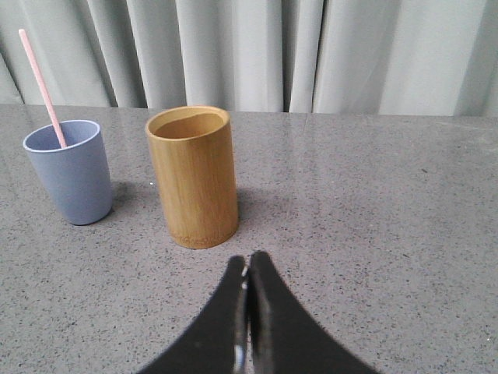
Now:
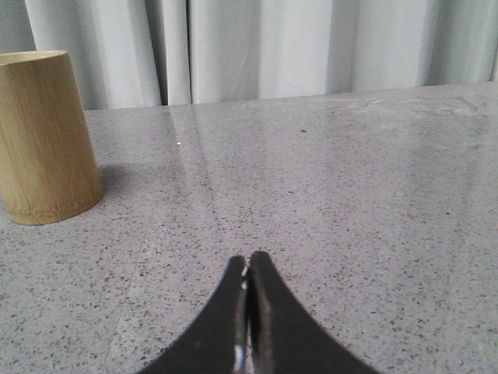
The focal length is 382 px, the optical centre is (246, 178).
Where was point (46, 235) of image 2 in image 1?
[199, 262]
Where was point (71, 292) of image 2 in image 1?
hidden
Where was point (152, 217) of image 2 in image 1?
[279, 260]
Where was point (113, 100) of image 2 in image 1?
[240, 102]
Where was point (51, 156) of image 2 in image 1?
[209, 203]
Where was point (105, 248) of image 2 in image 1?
hidden
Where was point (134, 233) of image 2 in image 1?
hidden
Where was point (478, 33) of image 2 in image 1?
out of view
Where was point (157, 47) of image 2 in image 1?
[287, 56]
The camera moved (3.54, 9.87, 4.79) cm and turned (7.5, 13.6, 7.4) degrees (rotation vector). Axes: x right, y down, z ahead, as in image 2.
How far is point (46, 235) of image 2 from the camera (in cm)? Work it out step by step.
In image 1: (199, 262)
Lens distortion: small
Without the rotation = (199, 262) rotated by (-7.5, -13.6, -7.4) degrees = (115, 335)
Disparity in y = 335 - 235 = 100 px
Pixels from centre = 335 - 178 = 157 px
Depth = (focal length * move down - pixels from centre * move ahead) / disparity = (382 * 9.87 - 157 * 4.79) / 100 = (3770.34 - 752.03) / 100 = 3018.31 / 100 = 30.2 cm
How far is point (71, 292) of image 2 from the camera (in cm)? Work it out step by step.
In image 1: hidden, so can't triangulate
Depth: about 24.0 cm
